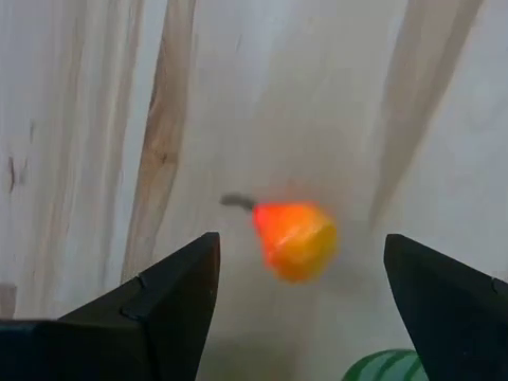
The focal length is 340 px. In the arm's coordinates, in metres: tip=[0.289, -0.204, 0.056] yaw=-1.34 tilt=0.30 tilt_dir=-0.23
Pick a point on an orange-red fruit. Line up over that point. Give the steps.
Orange-red fruit: pixel (294, 238)
Going straight down, the gripper lands at: (292, 241)
Error right in the image ≈ 0.001 m
Error up in the image ≈ 0.002 m
Image right, in the arm's axes = (cos(yaw), sin(yaw)) = (cos(-1.34), sin(-1.34)) = (0.229, -0.973)
Image up, in the arm's axes = (-sin(yaw), cos(yaw)) = (0.973, 0.229)
Move = error right × image right + error up × image up = 0.001 × (0.229, -0.973) + 0.002 × (0.973, 0.229) = (0.002, -0.001) m
Goal = tip + move = (0.289, -0.204) + (0.002, -0.001) = (0.291, -0.205) m
Length of the move = √(0.002² + (-0.001)²) = 0.002 m
Lined up before moving (within 0.02 m)? 0.002 < 0.02, so yes
